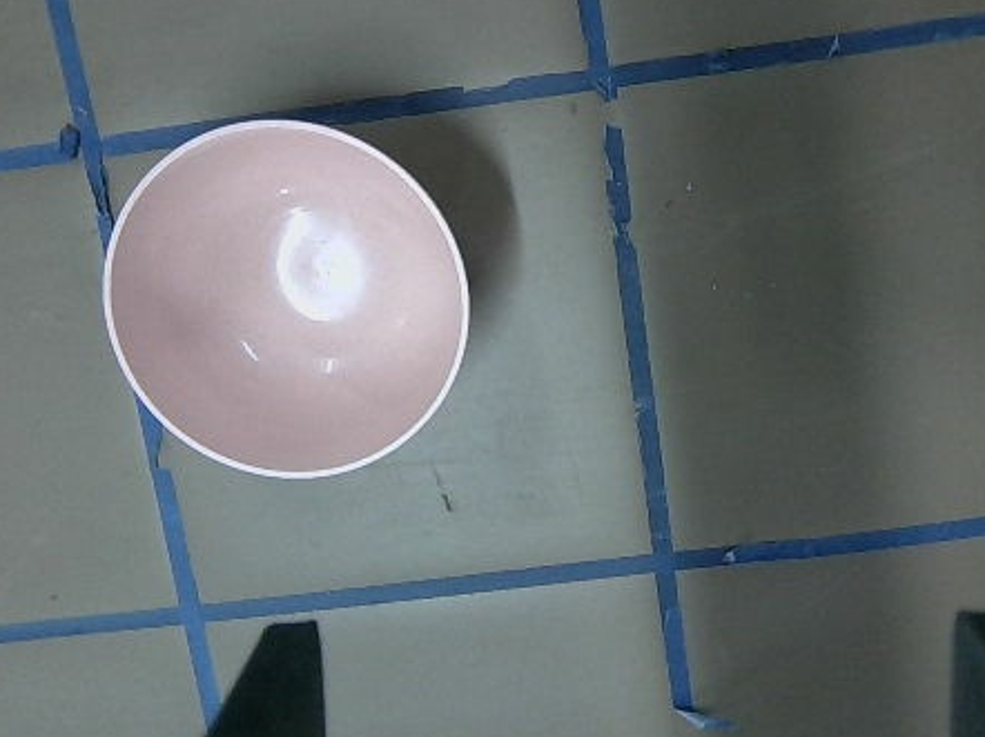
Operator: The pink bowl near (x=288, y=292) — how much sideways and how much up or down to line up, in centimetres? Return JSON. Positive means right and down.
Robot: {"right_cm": -13.4, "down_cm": -1.5}
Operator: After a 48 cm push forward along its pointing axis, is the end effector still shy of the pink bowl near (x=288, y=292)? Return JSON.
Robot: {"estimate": false}
